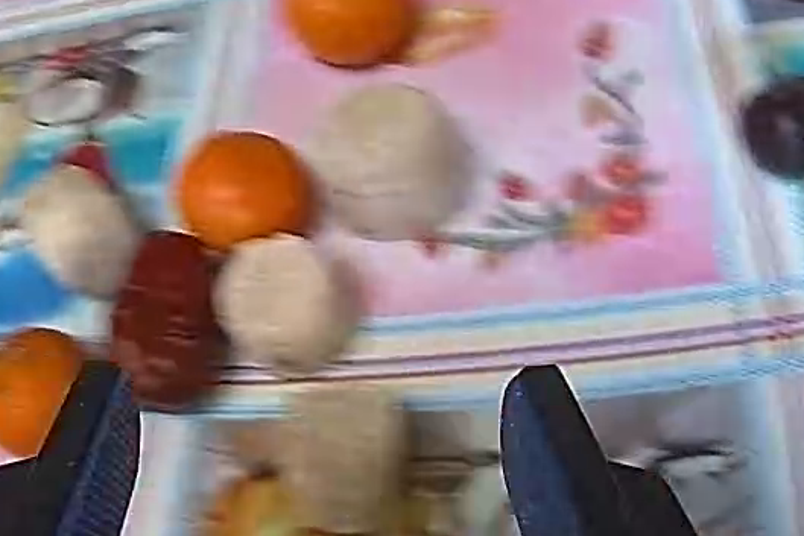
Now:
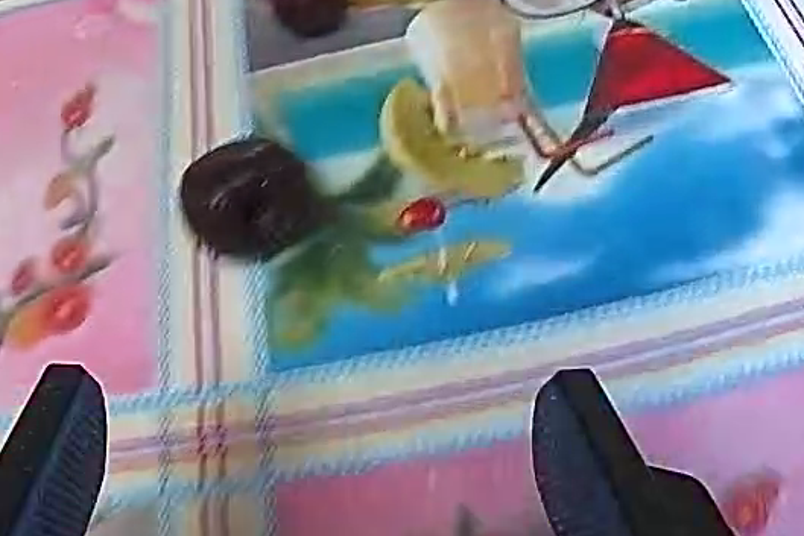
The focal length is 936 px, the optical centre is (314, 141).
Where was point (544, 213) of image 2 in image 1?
out of view
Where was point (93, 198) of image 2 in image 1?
[633, 120]
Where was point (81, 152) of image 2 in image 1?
[609, 80]
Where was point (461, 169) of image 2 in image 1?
out of view
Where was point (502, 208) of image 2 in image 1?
out of view
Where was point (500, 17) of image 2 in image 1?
out of view
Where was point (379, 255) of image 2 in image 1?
out of view
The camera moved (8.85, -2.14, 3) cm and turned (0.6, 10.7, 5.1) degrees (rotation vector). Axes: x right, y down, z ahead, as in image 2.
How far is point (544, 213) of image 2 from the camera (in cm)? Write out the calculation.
In image 1: out of view, so can't triangulate
Estimated depth ≈ 18.4 cm
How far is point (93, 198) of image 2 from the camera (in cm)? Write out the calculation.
In image 1: (633, 120)
Lens distortion: too large to triangulate
Estimated depth ≈ 21.2 cm
